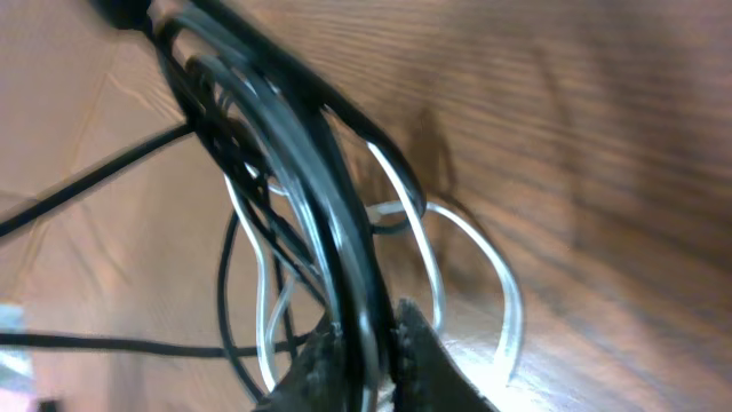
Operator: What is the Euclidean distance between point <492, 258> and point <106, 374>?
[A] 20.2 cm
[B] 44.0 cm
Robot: [B]
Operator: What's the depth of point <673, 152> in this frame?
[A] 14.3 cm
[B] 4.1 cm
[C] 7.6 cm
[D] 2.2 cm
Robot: [A]
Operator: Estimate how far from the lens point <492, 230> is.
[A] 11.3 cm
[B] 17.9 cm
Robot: [B]
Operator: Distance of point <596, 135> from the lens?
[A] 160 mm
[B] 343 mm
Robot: [A]
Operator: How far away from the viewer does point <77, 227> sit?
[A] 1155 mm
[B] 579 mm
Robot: [B]
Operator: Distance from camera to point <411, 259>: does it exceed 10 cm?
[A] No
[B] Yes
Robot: [B]
